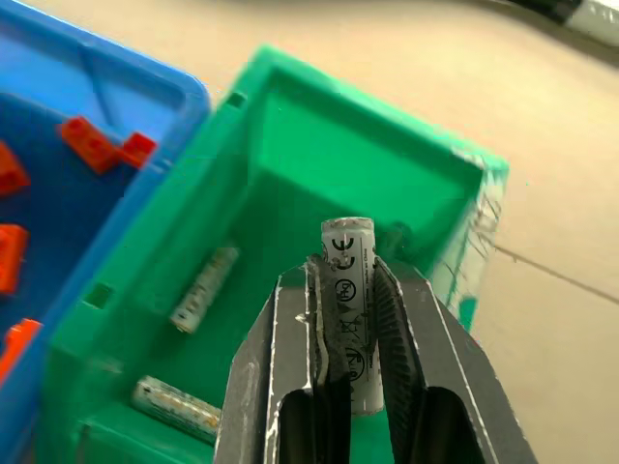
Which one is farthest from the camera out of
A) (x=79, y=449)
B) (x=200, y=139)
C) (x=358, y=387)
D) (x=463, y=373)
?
(x=200, y=139)

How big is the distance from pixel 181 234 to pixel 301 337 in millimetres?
95

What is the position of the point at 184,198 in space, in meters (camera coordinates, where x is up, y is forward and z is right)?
(0.012, 0.136, -0.043)

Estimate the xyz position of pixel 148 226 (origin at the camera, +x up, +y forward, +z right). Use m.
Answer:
(0.002, 0.129, -0.053)

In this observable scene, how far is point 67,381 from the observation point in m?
0.112

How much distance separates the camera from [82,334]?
0.367 feet

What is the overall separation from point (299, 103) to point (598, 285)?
0.232 m

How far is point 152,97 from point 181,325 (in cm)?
10.9

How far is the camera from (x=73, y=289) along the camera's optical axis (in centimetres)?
12.7

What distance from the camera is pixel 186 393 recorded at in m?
0.164

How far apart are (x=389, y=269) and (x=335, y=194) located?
13.6 centimetres

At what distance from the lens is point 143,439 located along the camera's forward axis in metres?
0.126

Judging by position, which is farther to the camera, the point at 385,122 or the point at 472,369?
the point at 385,122

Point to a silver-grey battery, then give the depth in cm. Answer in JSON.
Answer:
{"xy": [348, 300], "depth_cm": 9.1}

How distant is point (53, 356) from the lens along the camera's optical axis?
0.360ft

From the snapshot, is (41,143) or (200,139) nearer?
(200,139)

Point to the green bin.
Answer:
[319, 145]

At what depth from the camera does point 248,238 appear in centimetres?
20.8

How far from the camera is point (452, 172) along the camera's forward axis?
178 mm
